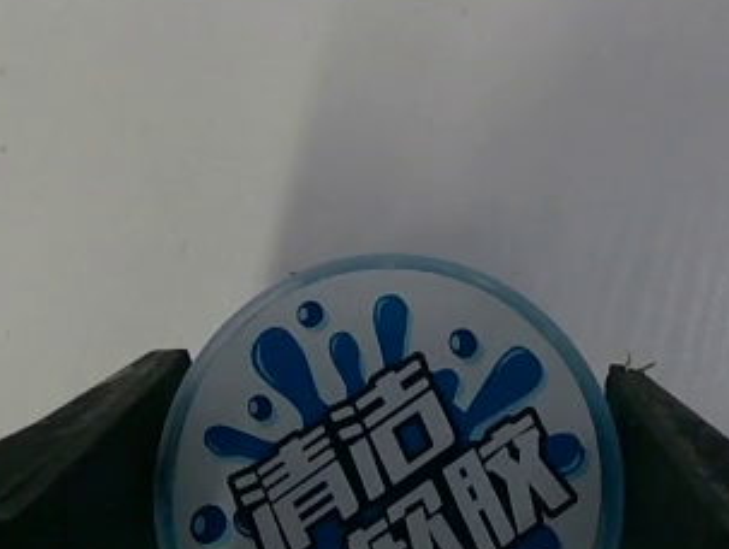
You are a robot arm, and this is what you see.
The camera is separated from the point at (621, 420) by 12.9 centimeters.
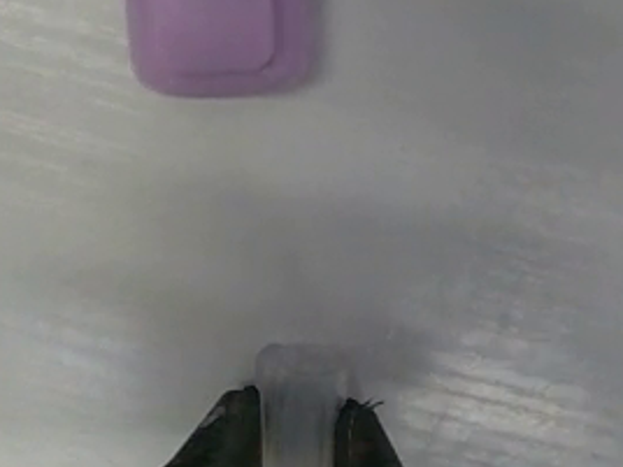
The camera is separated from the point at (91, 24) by 13.1 centimeters.
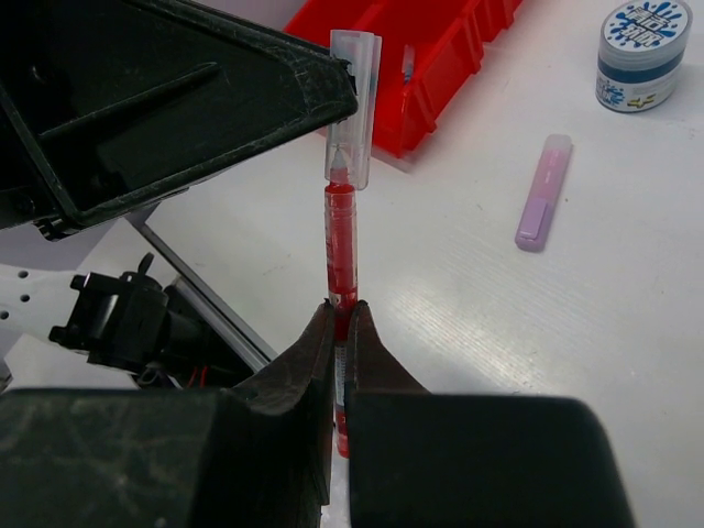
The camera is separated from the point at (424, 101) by 44.0 centimeters.
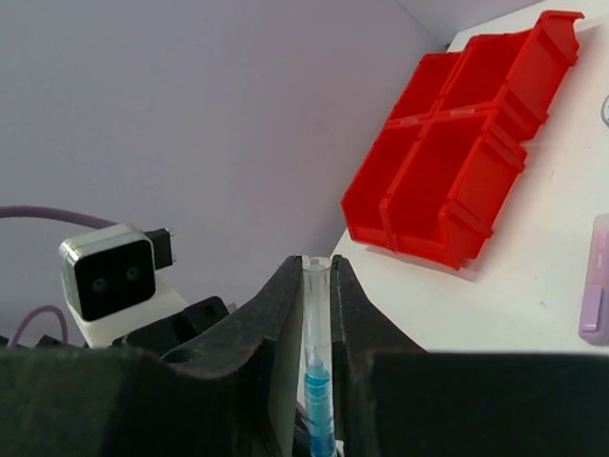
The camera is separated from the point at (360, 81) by 86.0 centimeters.
